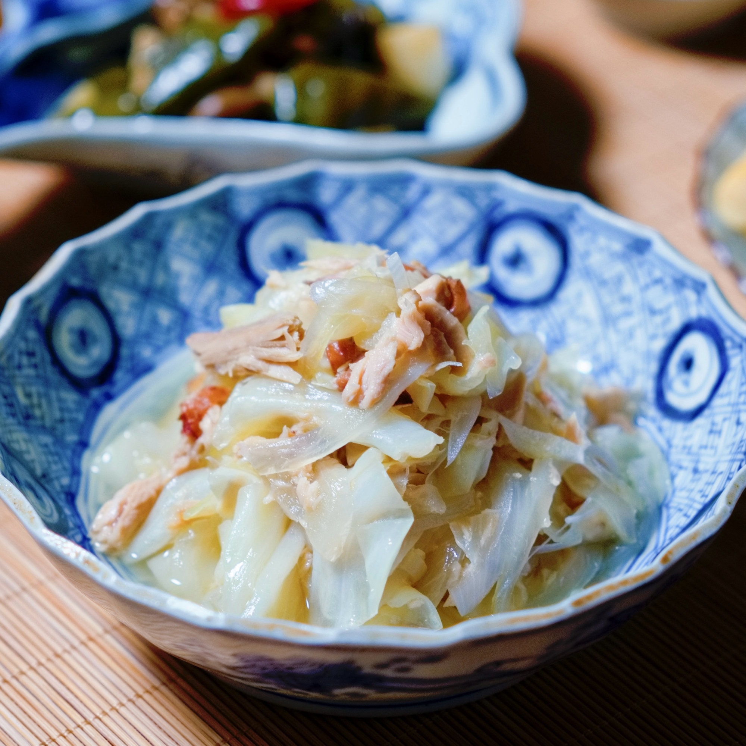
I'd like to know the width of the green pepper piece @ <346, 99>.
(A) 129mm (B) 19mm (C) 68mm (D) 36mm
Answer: B
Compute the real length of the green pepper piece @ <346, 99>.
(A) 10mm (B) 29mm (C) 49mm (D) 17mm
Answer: C
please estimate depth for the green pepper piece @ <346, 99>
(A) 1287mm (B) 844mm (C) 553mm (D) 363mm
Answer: D
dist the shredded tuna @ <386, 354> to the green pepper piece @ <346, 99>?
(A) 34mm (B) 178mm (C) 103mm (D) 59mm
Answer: B
